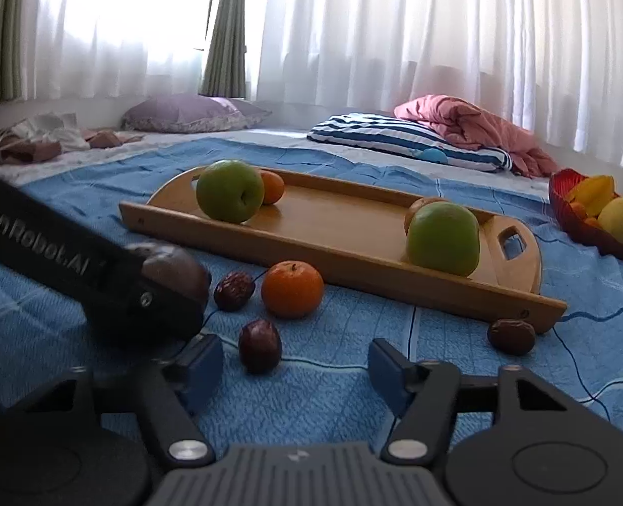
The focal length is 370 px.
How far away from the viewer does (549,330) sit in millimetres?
220

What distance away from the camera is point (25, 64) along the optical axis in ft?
2.521

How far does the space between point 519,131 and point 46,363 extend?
1.564 m

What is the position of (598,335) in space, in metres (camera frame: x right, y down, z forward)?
(0.205, 0.059, 0.206)

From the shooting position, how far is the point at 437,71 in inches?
60.92

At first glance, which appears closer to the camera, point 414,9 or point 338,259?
point 338,259

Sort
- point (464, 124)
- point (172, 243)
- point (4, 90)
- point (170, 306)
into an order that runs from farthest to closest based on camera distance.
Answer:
point (464, 124) > point (4, 90) > point (172, 243) > point (170, 306)

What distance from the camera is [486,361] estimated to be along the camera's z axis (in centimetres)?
18.4

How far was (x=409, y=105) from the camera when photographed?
134.5 centimetres

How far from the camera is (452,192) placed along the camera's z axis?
63.3 cm

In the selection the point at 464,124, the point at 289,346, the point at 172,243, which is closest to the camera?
the point at 289,346

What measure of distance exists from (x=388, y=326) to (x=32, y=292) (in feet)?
0.726

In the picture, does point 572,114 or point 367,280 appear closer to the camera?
point 367,280

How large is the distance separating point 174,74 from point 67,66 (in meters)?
0.620

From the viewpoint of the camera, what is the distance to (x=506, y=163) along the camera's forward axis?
1106 millimetres

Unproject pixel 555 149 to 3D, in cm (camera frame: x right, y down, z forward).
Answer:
(114.5, -48.0, 144.5)

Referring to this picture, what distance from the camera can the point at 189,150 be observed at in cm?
68.1

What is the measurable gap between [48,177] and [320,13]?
1.620 metres

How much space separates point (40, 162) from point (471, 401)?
84.9cm

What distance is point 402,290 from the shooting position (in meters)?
0.248

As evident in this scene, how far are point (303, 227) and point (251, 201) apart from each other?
0.056 meters

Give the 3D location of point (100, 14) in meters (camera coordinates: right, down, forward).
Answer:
(-0.764, -0.872, 1.006)
